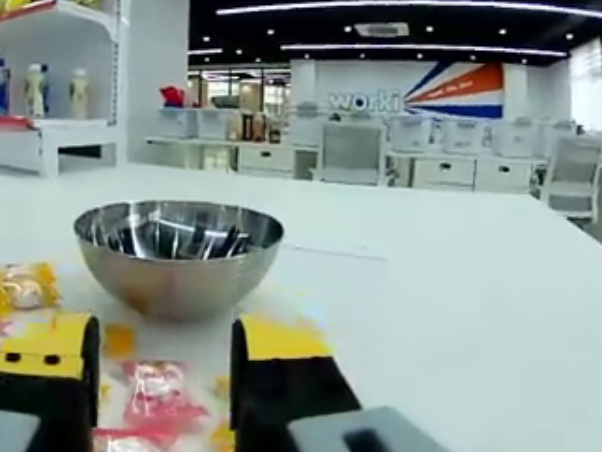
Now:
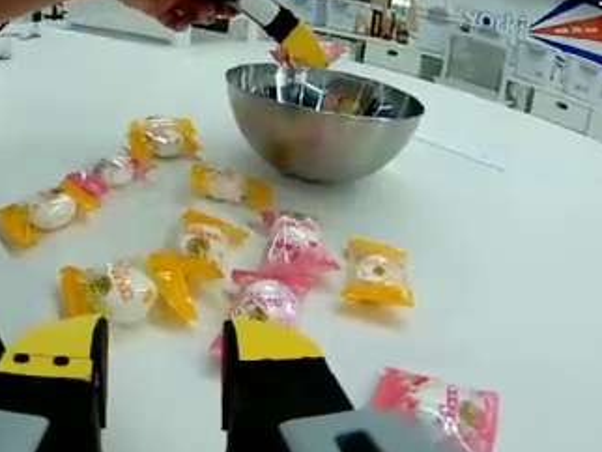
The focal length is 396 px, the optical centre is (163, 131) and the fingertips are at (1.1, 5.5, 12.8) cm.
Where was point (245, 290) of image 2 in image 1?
[107, 450]
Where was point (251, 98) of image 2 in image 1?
[100, 250]
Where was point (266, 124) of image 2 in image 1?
[119, 275]
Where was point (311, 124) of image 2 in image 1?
[164, 273]
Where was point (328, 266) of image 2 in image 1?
[194, 411]
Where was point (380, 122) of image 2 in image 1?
[236, 259]
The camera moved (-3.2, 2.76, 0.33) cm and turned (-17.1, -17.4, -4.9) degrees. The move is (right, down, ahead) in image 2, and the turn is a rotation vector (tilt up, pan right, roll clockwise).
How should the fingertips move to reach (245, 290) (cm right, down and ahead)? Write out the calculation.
Match in image 1: (107, 450)
Lens distortion: too large to triangulate
Depth by eye: about 20.1 cm
Right of the camera: about 4.5 cm
Down from the camera: about 8.8 cm
Offset = (right, down, depth) - fingertips = (4.5, 8.8, 20.1) - (1.1, 5.5, 12.8) = (3.4, 3.3, 7.3) cm
Would the fingertips close on that exact spot? no
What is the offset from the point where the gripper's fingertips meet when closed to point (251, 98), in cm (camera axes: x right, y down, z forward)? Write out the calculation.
Match in image 1: (100, 250)
Lens distortion: too large to triangulate
Depth by eye: about 31.4 cm
Right of the camera = (x - centre x) * depth / focal length = (251 - 163) * 31.4 / 396 = 7.0 cm
Down from the camera = (y - centre y) * depth / focal length = (98 - 131) * 31.4 / 396 = -2.6 cm
Offset = (right, down, depth) - fingertips = (7.0, -2.6, 31.4) - (1.1, 5.5, 12.8) = (5.9, -8.1, 18.6) cm
Would the fingertips close on that exact spot? no
